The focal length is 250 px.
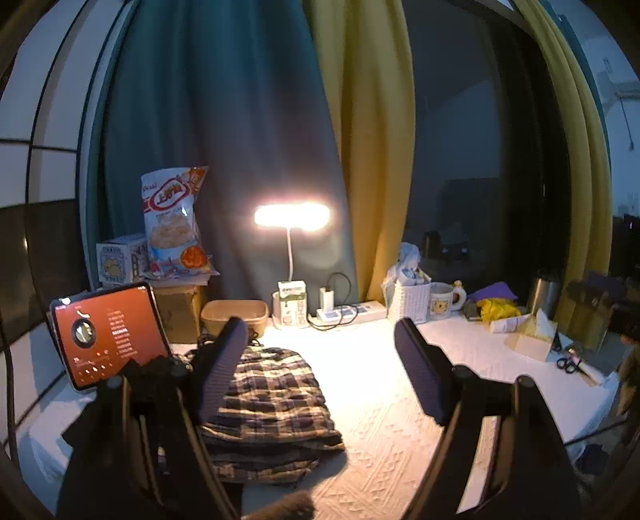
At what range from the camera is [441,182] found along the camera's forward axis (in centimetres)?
83.4

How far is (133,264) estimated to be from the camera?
46.7 centimetres

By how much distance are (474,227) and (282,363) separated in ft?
2.96

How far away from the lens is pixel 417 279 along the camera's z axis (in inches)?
22.50

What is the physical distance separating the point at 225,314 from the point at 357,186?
17.34 inches

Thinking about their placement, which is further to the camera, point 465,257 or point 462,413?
point 465,257

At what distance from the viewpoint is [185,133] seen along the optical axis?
1.677 feet

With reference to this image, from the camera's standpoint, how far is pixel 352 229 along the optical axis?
591mm

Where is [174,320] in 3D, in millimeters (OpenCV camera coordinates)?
(-309, 130, 473)

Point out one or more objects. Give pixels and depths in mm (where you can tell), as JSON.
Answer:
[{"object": "white table", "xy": [384, 432], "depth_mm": 291}, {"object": "plaid pants", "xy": [272, 404], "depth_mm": 298}, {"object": "desk lamp", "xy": [292, 218], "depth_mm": 512}, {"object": "black cloth", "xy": [104, 416]}, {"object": "lit tablet", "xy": [108, 332], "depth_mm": 324}]

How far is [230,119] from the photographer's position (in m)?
0.49

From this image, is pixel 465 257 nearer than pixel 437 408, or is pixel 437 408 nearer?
pixel 437 408

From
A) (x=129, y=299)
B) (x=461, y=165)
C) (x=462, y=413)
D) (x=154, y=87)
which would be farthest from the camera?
(x=461, y=165)

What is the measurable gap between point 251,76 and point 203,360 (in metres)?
0.62

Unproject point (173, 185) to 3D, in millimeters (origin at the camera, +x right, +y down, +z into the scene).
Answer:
(-353, -189, 526)

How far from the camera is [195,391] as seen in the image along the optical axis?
0.07 m

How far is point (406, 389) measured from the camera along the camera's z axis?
37.7 centimetres

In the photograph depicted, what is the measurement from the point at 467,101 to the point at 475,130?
12.9 centimetres
